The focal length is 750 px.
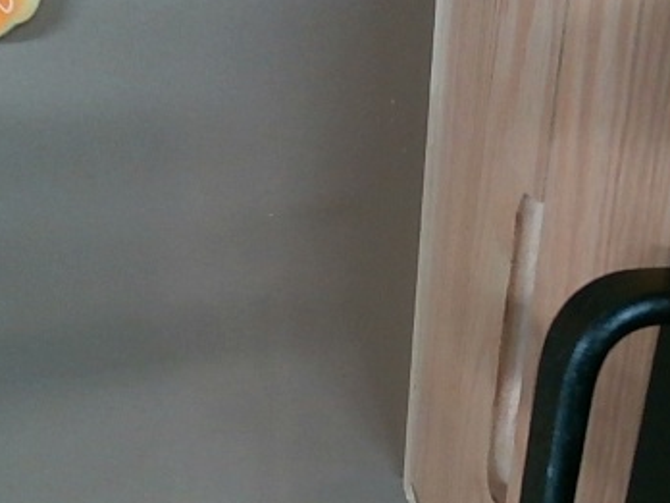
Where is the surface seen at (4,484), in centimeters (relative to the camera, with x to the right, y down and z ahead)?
(-18.0, 12.8, 42.8)

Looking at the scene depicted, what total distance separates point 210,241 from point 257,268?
28 millimetres

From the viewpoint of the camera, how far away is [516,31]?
25.7 centimetres

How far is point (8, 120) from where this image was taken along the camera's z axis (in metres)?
0.367

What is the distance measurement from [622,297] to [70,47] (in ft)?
0.986

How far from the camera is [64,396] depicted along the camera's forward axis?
0.415m

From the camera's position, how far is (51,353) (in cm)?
40.6

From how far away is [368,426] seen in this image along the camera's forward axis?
1.451 ft

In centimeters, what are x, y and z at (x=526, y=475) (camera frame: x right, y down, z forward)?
(4.2, 4.9, 15.8)

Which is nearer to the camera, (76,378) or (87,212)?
(87,212)

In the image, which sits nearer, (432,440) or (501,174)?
(501,174)

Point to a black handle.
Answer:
[659,386]

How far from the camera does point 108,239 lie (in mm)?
390

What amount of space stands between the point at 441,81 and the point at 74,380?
0.812 feet

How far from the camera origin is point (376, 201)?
39.7 cm

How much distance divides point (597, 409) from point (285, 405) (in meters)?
0.261

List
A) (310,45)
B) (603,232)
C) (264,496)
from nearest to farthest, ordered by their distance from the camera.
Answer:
(603,232) → (310,45) → (264,496)

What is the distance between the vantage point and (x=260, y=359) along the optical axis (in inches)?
16.54
